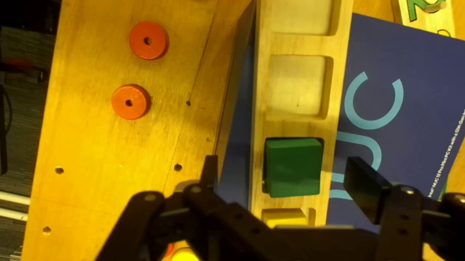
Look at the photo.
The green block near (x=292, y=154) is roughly 36 mm across.
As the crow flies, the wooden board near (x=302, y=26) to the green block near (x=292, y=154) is 77 mm.
